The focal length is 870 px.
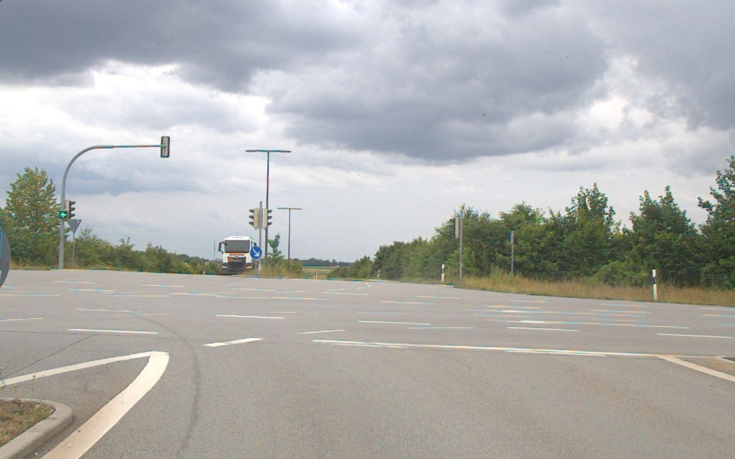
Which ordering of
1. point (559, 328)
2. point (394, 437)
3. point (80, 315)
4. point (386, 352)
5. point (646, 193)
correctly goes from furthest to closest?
point (646, 193), point (559, 328), point (80, 315), point (386, 352), point (394, 437)

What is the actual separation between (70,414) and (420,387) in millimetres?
4134

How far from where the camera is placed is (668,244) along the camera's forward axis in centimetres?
4439

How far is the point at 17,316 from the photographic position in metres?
15.9

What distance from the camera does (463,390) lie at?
9.81m

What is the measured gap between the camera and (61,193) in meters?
43.0

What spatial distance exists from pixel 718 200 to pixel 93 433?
141ft

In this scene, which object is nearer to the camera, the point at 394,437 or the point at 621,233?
the point at 394,437

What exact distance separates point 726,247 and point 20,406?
4025cm

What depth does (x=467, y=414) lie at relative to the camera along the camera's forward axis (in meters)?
8.32

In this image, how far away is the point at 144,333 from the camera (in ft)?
45.8

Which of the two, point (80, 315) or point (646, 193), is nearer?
point (80, 315)

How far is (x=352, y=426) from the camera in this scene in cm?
747

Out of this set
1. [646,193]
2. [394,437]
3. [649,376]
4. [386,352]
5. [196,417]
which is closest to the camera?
[394,437]

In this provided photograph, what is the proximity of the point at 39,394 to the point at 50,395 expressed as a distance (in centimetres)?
10

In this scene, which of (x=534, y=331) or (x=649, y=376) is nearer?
(x=649, y=376)

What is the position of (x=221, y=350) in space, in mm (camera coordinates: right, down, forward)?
(-2062, 1632, 12210)

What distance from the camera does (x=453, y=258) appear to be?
4968 centimetres

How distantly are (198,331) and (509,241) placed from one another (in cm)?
3519

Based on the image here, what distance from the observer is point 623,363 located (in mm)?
12545

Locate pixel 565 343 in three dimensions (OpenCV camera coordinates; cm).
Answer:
(338, 186, 1509)

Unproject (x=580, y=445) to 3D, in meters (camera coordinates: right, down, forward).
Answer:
(1.70, 1.65, 7.06)

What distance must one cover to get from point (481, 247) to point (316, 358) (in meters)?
38.2
